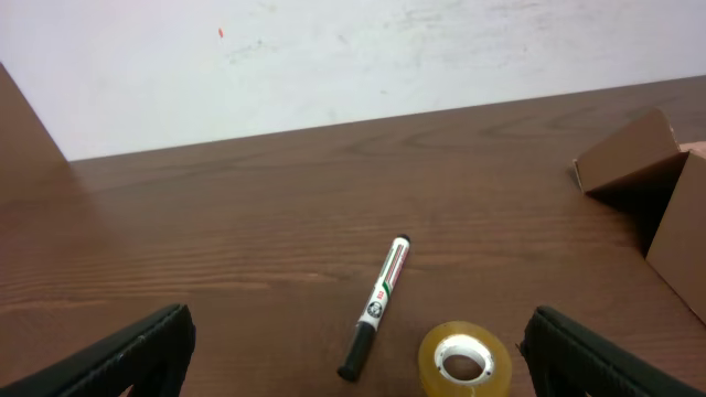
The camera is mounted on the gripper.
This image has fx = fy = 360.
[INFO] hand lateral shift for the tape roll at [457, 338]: right 6.7 cm
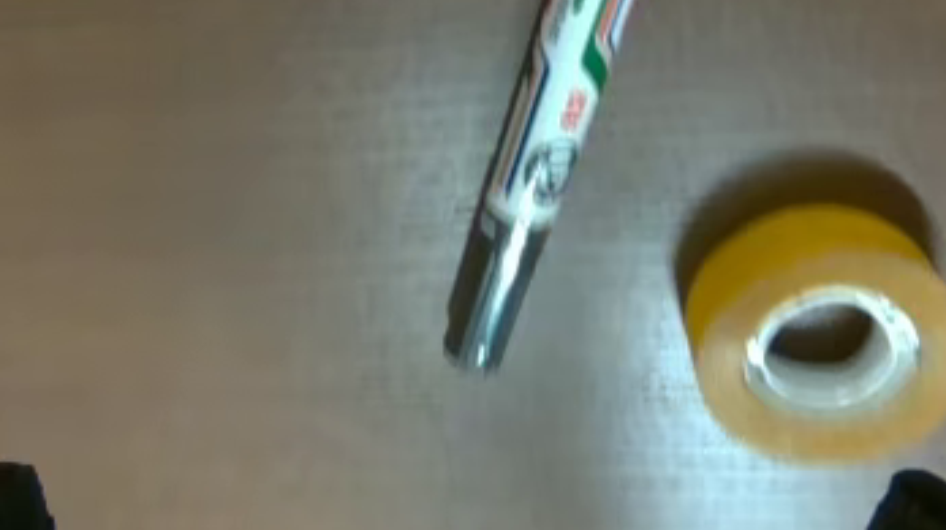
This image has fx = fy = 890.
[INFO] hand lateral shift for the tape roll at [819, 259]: right 7.6 cm
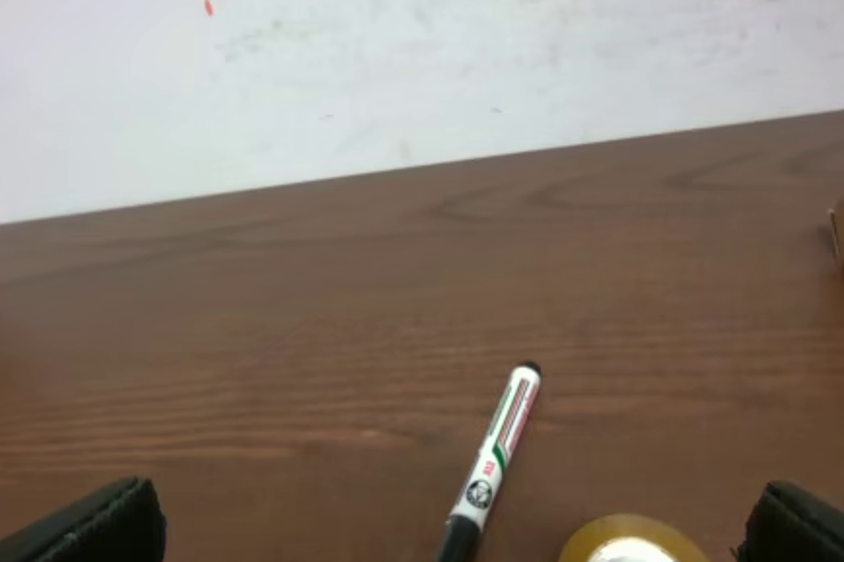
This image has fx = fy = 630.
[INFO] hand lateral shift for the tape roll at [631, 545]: right 6.9 cm
